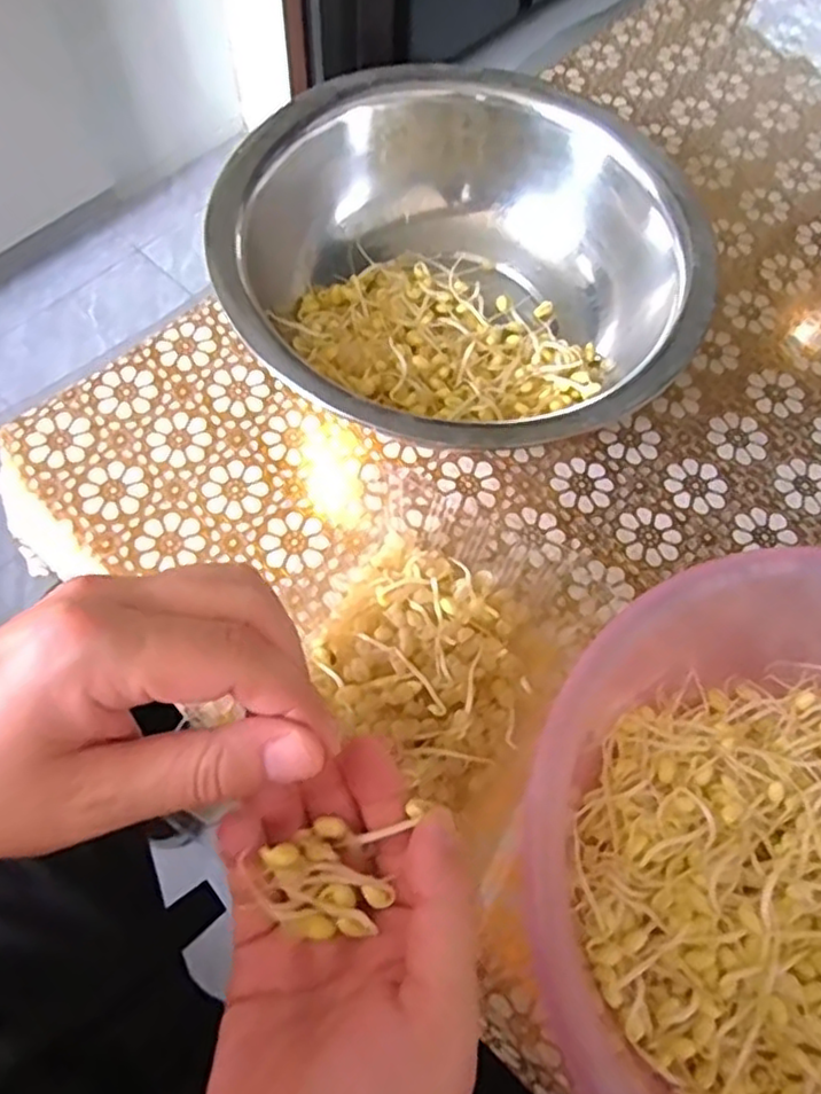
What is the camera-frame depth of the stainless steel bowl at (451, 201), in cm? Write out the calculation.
Edges: (205, 258), (716, 258)
Real size parallel to the image plane ≈ 31.8 cm
Size in pixels = 716 - 205 = 511 px
Focal length ≈ 740 px
Distance from the camera = focal length × real size / size in pixels = 740 × 31.8 / 511 = 46.1 cm
